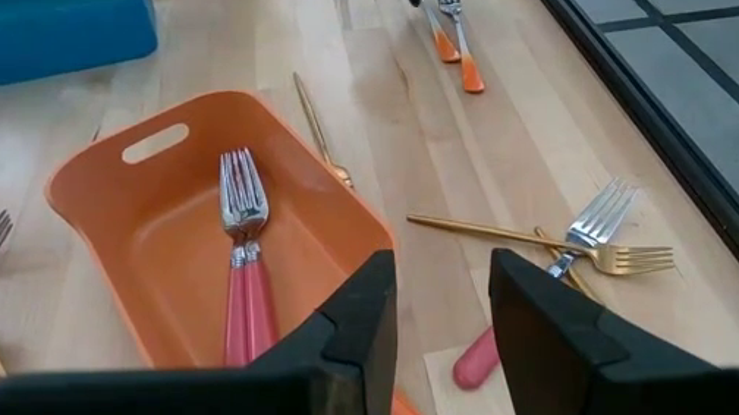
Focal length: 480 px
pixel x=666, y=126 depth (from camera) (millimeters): 403
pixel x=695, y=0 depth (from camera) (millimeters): 2162
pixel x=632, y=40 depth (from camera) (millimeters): 1957
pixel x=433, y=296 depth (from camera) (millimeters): 328
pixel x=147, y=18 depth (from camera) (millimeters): 469
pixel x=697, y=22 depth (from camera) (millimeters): 2041
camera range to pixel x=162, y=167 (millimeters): 351
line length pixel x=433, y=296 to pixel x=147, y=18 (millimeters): 383
